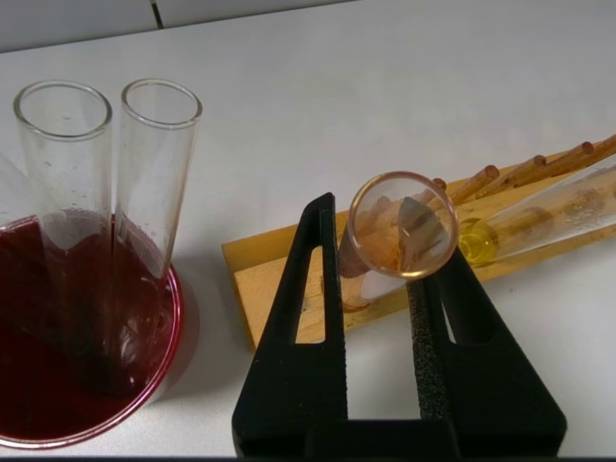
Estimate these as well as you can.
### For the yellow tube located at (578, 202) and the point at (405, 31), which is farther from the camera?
The more distant is the point at (405, 31).

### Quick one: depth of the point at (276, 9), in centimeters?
About 31.2 cm from the camera.

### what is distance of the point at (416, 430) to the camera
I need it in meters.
Looks like 0.062 m.

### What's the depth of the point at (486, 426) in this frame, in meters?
Approximately 0.065 m.

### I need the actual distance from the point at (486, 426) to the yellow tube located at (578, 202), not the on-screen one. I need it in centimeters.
approx 16.3 cm

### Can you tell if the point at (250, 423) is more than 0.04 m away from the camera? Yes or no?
Yes

